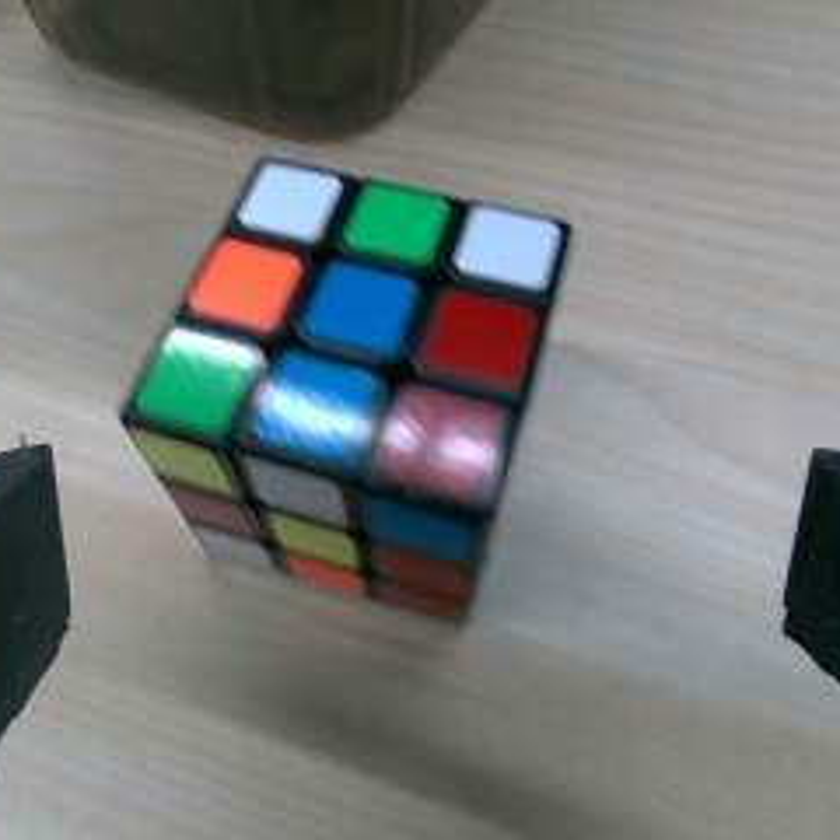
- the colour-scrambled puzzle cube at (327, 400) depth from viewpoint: 11.0 centimeters.
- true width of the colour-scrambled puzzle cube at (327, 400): 5.5 centimeters.
